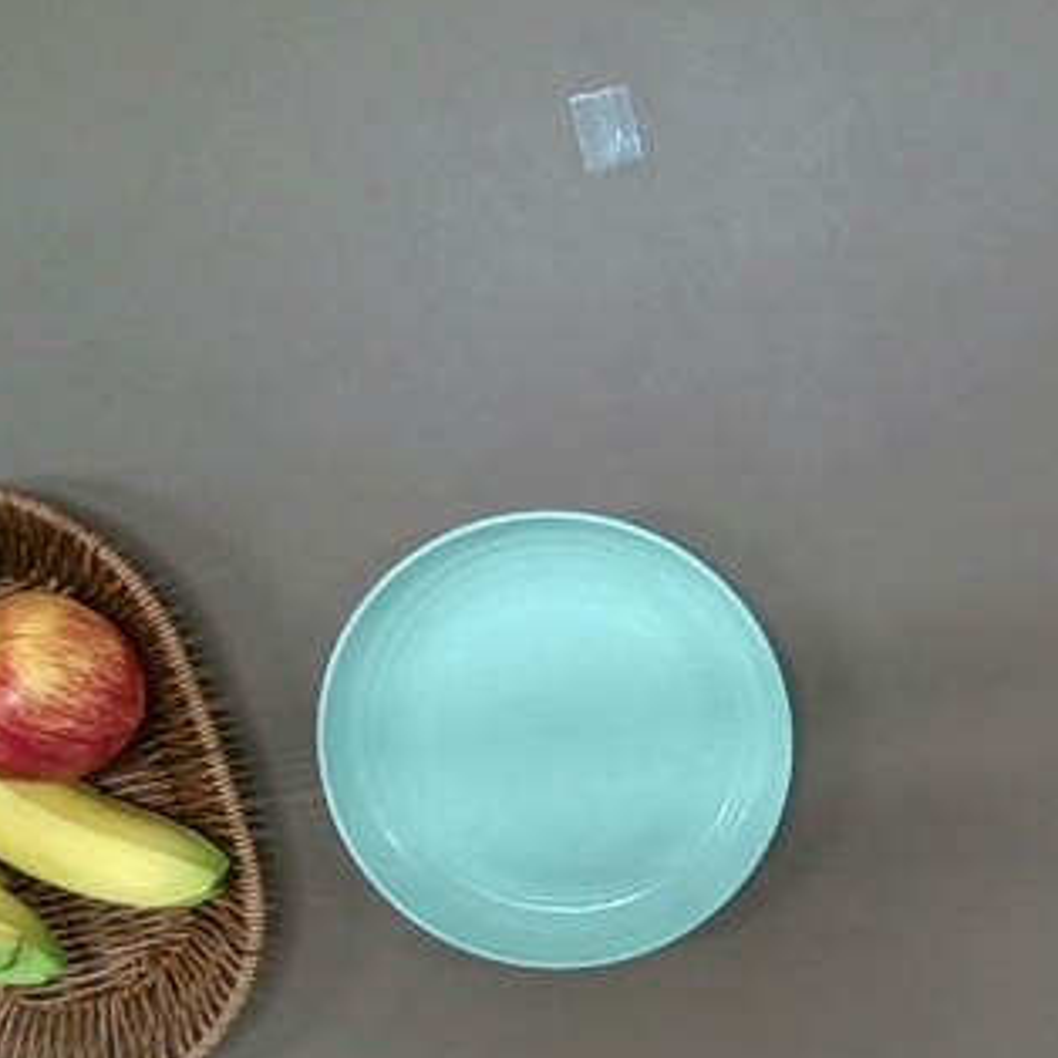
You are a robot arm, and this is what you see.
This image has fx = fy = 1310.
the mint-green plate @ (554, 712) width, estimated: 197 mm
the wicker basket @ (149, 995) camera distance: 575 mm
distance camera to the mint-green plate @ (554, 712): 561 mm
